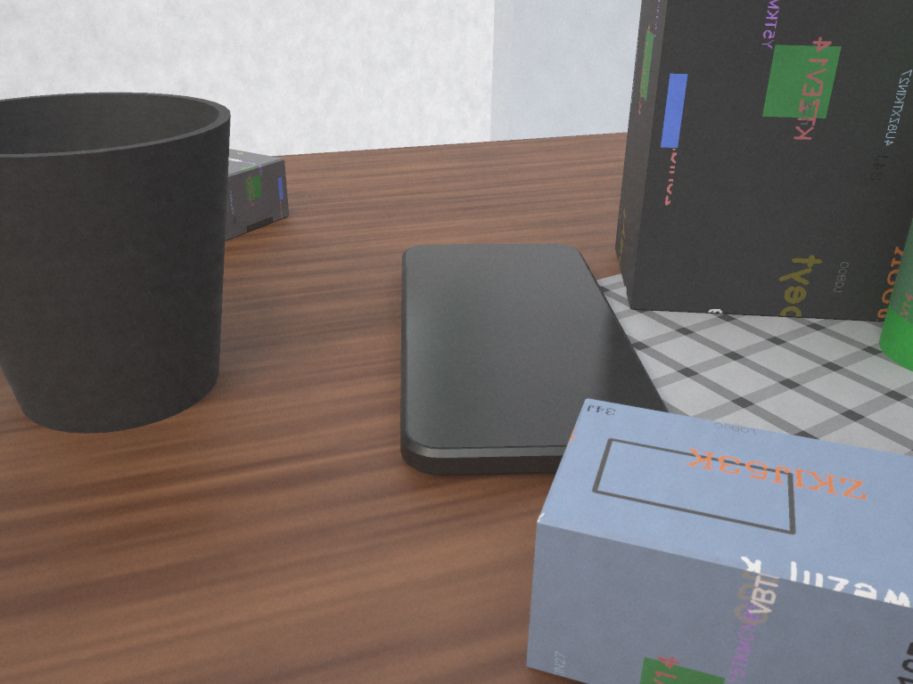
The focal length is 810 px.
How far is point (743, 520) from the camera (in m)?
0.137
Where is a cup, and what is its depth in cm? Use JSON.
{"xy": [111, 256], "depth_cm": 19.7}
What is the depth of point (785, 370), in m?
0.260
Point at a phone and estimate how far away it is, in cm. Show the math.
Position in the image: (505, 356)
Opposite edges: (401, 359), (639, 359)
Size in pixels = 639 - 401 = 238 px
Physical size ≈ 7.3 cm
Distance from the camera = focal length × physical size / size in pixels = 810 × 7.3 / 238 = 24.8 cm
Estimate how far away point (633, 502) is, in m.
0.141
